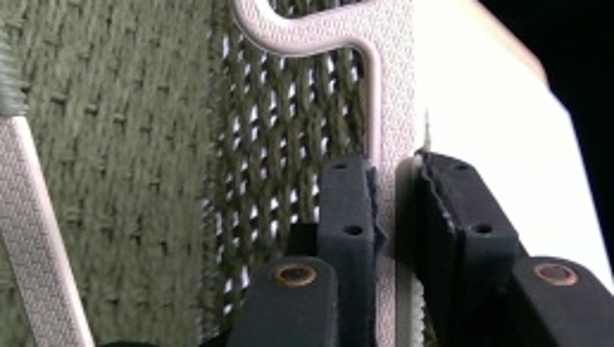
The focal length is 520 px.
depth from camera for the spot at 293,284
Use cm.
7.3
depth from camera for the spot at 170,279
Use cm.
21.2
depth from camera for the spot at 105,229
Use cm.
20.2
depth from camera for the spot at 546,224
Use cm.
54.7
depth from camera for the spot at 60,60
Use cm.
21.3
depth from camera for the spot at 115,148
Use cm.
21.6
